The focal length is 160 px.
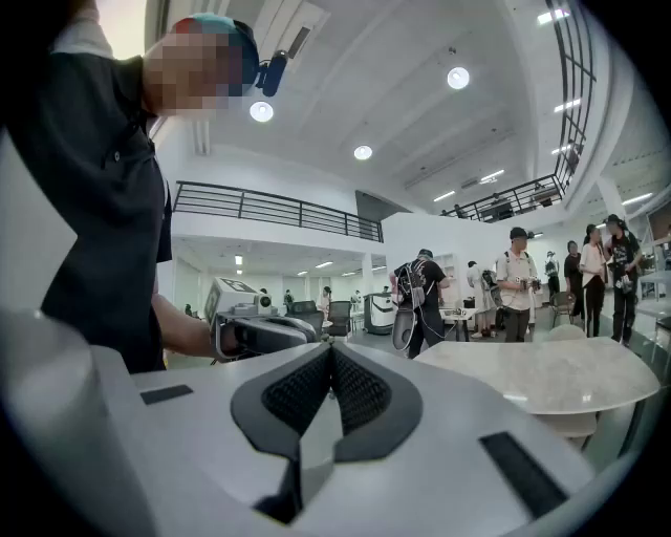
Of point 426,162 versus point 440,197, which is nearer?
point 426,162

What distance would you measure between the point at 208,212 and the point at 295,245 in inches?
88.83

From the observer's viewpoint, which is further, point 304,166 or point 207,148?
point 304,166

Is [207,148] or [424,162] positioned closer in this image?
[207,148]

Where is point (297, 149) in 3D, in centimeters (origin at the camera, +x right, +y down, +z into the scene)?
(-118.0, -363.6, 419.5)

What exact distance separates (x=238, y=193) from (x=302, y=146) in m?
2.58

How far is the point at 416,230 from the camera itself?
4300 millimetres

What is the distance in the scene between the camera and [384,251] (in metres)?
5.37

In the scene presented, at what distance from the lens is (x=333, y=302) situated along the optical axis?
130.56 inches

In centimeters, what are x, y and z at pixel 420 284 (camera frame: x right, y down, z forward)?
(91.9, 19.8, 156.9)

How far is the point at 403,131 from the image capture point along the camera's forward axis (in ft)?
12.54

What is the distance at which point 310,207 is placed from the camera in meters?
4.38

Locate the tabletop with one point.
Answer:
(544, 372)

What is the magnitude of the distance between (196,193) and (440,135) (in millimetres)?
7274

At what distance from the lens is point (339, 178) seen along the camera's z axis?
5.18 meters

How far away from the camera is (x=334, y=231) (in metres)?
4.73

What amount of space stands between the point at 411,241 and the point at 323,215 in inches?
108.20

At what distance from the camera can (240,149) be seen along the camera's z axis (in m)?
3.50
